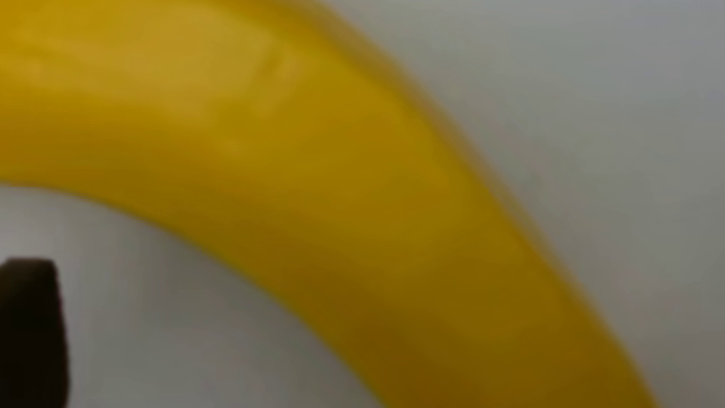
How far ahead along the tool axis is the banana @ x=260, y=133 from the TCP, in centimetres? 0.6 cm.
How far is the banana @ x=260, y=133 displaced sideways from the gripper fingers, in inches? Maybe 0.9 in to the left.
